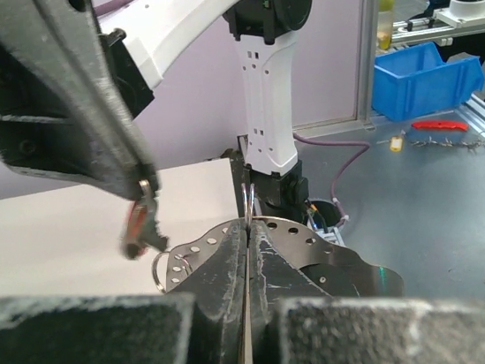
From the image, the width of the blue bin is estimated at 236mm.
